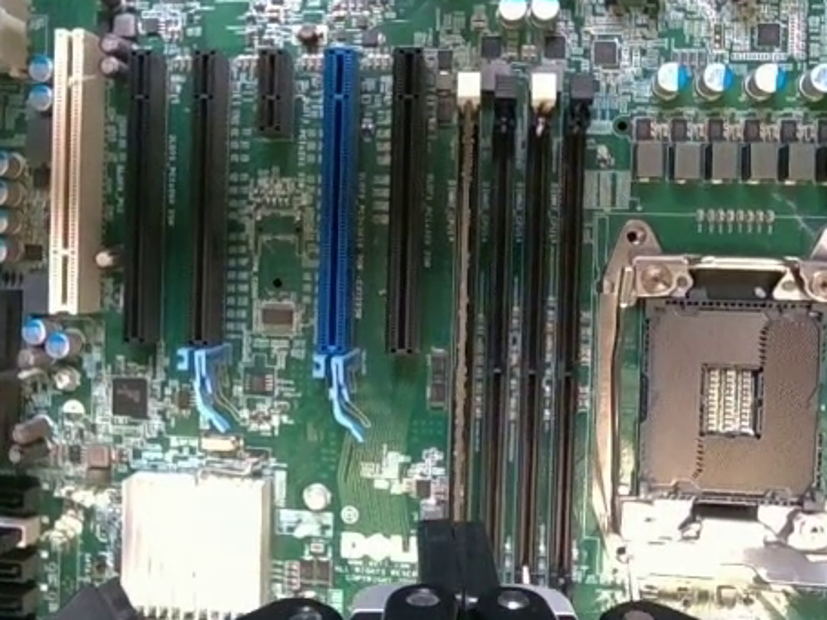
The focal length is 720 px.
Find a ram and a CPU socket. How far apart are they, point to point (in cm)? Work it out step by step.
Ram: at (464, 300), depth ≈ 19.7 cm
CPU socket: at (735, 393), depth ≈ 20.8 cm
Gap in the image plane ≈ 8.5 cm
Depth gap = 20.8 − 19.7 = 1.1 cm
Total distance = √(gap in the image plane² + depth gap²) = √(8.5² + 1.1²) = 8.6 cm
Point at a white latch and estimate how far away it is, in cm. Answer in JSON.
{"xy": [468, 88], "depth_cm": 19.8}
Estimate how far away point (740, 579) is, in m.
0.209
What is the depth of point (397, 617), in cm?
9.4
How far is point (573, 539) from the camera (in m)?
0.213
